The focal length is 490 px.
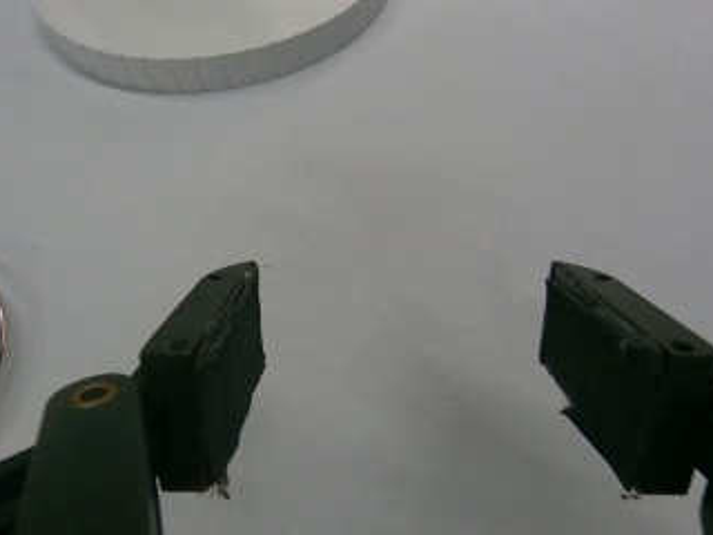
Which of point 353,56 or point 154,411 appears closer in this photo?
point 154,411

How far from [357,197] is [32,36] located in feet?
0.578

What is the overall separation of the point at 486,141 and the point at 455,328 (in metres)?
0.077

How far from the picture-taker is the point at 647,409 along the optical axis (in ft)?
0.223

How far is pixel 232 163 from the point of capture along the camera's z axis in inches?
6.92

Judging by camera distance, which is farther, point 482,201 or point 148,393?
point 482,201

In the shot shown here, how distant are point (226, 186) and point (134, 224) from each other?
3.3 cm

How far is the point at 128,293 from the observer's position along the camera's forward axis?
150 mm

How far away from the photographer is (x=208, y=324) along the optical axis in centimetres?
7.4

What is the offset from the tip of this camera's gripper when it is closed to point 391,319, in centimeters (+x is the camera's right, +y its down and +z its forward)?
(0.1, 0.7, 3.0)

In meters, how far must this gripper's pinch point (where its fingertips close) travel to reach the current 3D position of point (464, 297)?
0.041

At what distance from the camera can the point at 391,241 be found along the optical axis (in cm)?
15.7

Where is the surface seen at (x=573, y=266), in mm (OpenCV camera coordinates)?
(42, 0, 93)

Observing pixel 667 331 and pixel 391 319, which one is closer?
pixel 667 331

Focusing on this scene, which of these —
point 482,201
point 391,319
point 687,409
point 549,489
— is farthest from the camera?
point 482,201

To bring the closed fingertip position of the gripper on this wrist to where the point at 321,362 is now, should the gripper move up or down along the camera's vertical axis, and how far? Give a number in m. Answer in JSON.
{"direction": "down", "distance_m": 0.018}

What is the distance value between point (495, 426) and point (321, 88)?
14.3 cm

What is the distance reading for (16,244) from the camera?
0.161 m

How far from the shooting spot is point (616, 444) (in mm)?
74

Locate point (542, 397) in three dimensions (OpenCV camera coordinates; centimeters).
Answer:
(5.0, 3.5, 13.0)

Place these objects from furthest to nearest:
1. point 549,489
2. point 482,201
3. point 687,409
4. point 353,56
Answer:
point 353,56 → point 482,201 → point 549,489 → point 687,409

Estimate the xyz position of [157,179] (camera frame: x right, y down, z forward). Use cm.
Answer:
(-7.1, -3.2, 17.3)

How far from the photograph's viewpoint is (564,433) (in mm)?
125

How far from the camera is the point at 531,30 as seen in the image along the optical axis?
21.2cm

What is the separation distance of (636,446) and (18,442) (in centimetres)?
14.4

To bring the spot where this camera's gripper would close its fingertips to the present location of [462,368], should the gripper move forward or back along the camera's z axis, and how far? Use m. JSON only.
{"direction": "forward", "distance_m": 0.022}

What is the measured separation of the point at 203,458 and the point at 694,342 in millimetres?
72
